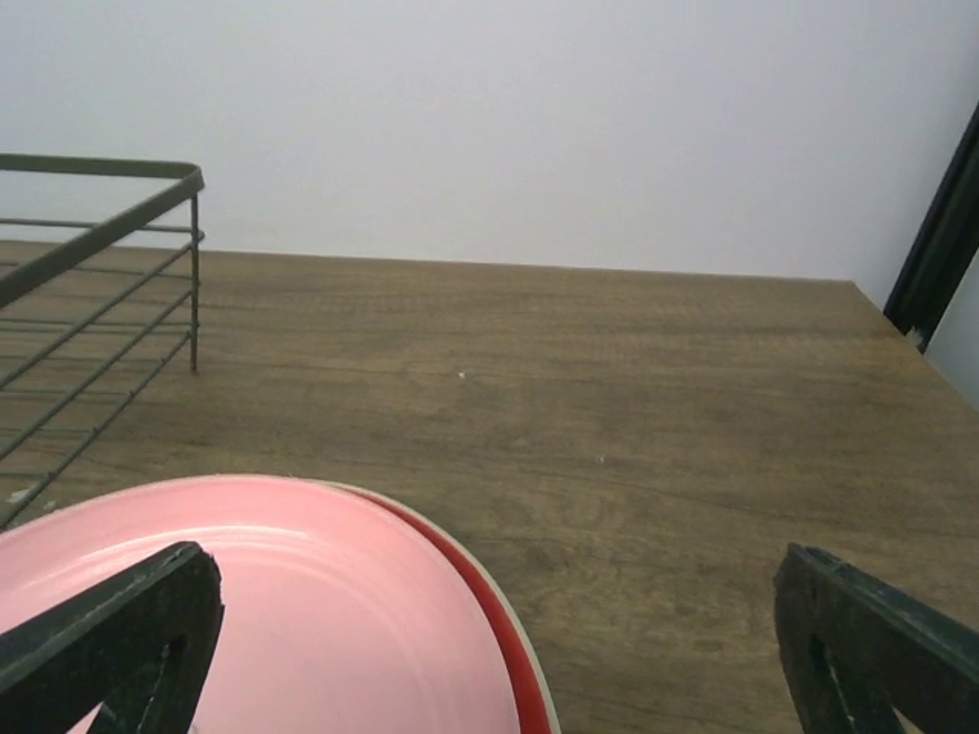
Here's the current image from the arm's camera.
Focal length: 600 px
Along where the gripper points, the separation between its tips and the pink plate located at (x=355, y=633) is 7.1 cm.
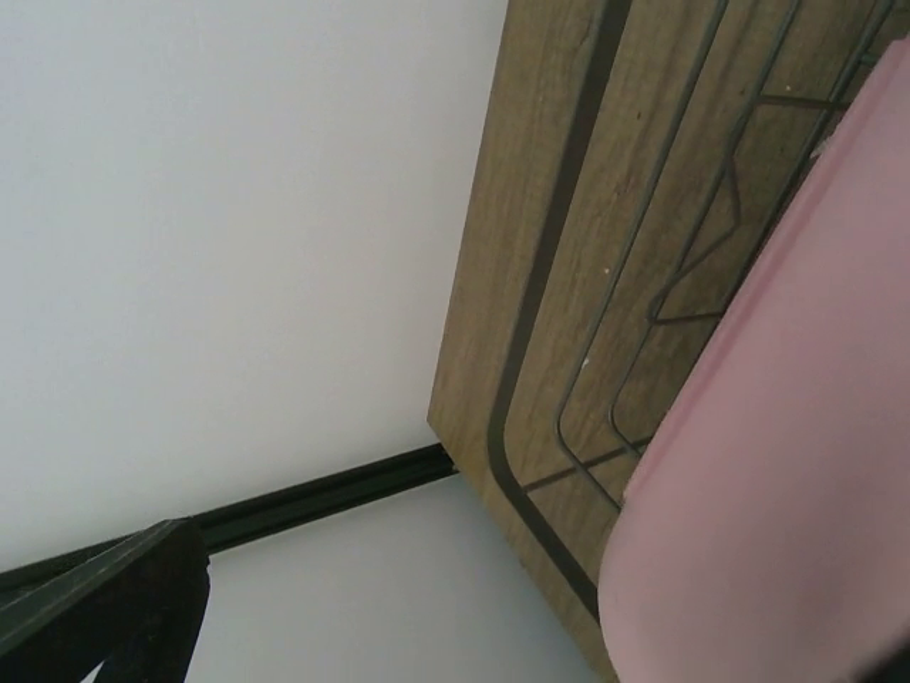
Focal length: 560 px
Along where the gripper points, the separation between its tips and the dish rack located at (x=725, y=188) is 19.3 cm.
